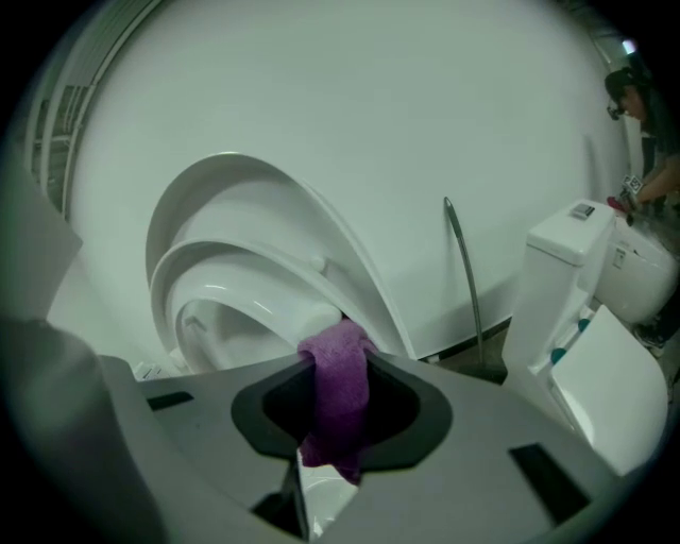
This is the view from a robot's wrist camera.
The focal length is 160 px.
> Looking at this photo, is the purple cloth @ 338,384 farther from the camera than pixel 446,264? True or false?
False
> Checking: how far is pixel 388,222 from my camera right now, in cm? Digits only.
46.0
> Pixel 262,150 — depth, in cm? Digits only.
37.6
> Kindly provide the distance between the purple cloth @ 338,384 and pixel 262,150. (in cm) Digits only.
56.1
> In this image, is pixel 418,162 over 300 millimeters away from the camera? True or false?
True
